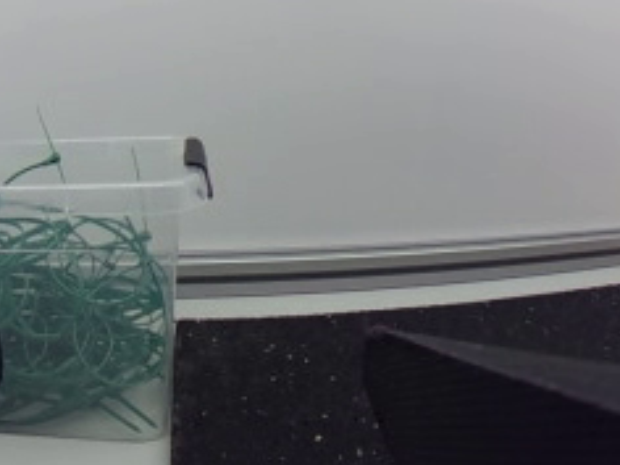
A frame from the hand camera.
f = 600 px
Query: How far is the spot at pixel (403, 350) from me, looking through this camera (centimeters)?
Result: 9.8
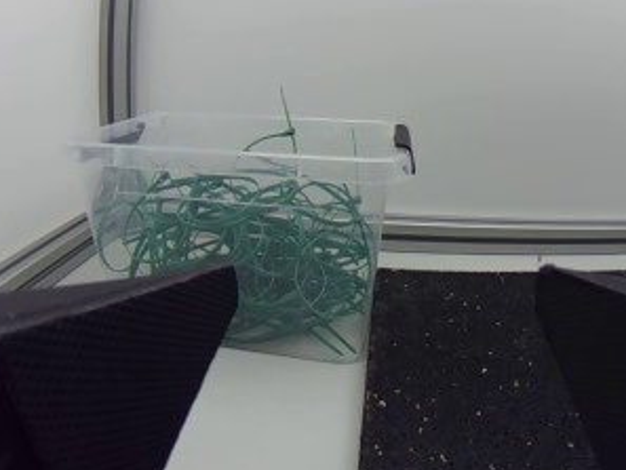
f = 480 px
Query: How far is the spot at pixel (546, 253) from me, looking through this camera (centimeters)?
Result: 57.2
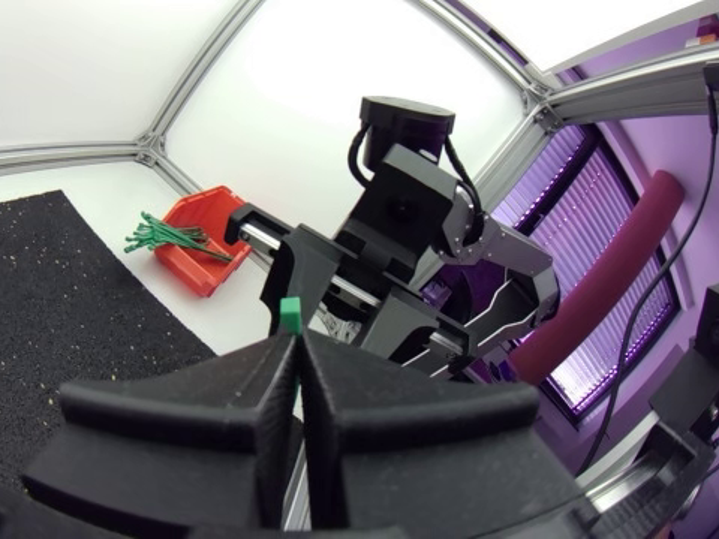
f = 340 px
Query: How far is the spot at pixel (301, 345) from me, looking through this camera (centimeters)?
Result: 9.4
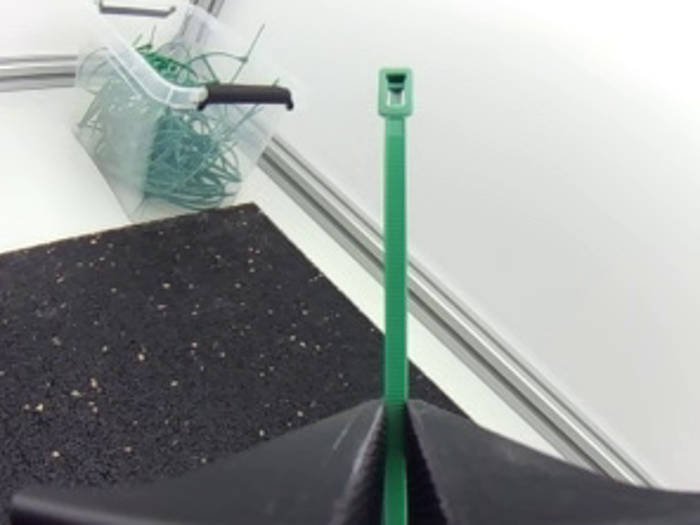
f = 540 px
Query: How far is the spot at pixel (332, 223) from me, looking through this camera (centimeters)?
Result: 70.4
